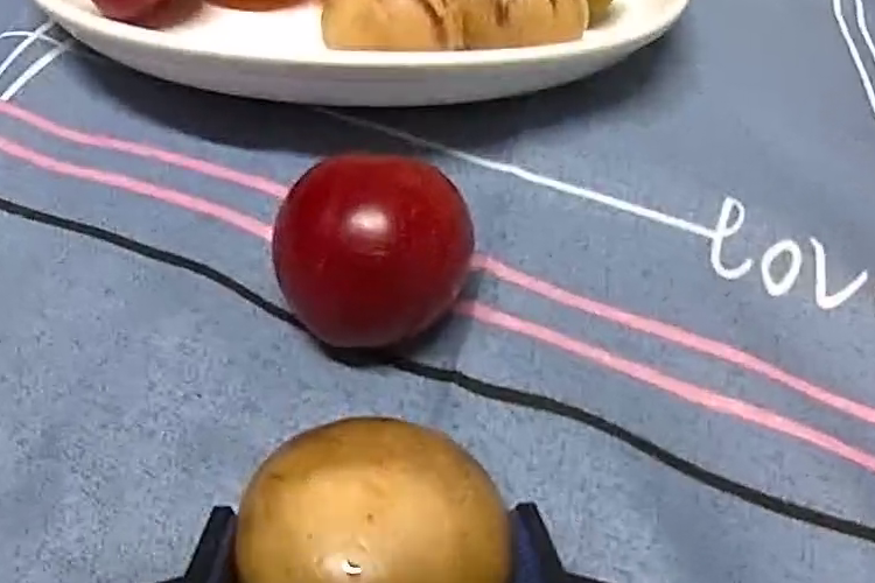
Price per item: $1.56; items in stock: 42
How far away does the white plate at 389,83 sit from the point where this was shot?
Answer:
Approximately 0.171 m.
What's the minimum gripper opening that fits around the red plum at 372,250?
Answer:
Approximately 0.041 m.
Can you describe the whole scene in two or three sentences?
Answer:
A blue-grey cloth with pink, black and white lines and some white lettering covers the surface. A glossy dark red round object sits in the middle, and a white plate holding tan and reddish items is at the top. At the bottom, a smooth tan rounded object sits between two dark gripper jaws.
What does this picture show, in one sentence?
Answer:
A gripper's dark jaws are around a round tan item, with a shiny red round item and a white plate of food-like items beyond it on a blue-grey cloth.
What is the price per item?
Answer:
$1.56
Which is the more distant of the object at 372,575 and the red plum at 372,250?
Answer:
The red plum.
